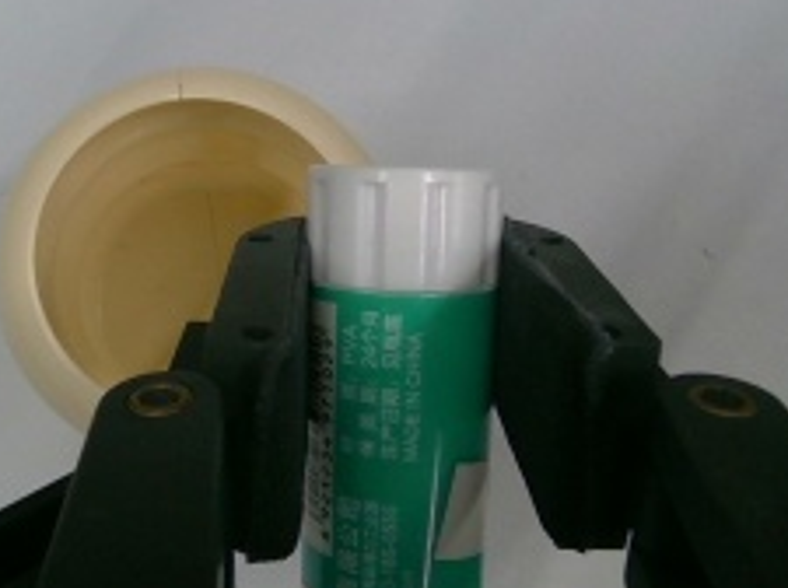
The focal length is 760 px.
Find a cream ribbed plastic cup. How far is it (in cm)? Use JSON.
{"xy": [134, 253], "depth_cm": 20.8}
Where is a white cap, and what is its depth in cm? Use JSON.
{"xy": [404, 229], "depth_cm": 9.7}
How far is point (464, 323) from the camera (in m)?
0.10
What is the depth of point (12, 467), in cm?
26.4
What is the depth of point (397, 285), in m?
0.10
